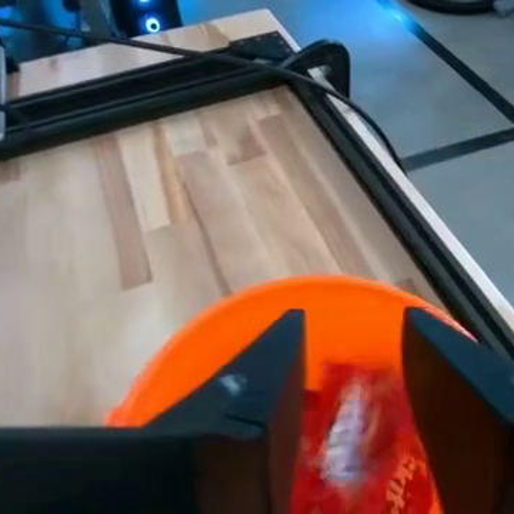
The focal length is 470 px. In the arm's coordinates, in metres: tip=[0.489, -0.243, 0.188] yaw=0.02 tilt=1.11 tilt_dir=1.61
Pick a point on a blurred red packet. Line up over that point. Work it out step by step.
Blurred red packet: pixel (351, 423)
Where the gripper would land: (357, 489)
Gap right in the image ≈ -0.001 m
Gap up in the image ≈ 0.026 m
Image right, in the arm's axes = (cos(yaw), sin(yaw)) = (cos(0.02), sin(0.02)) = (1.000, 0.020)
Image up, in the arm's axes = (-sin(yaw), cos(yaw)) = (-0.020, 1.000)
Move = gap right × image right + gap up × image up = -0.001 × (1.000, 0.020) + 0.026 × (-0.020, 1.000) = (-0.002, 0.026) m
Goal = tip + move = (0.489, -0.243) + (-0.002, 0.026) = (0.487, -0.217) m
Length of the move = √((-0.002)² + 0.026²) = 0.026 m
Lined up before moving (within 0.02 m)? 0.026 ≥ 0.02, so no
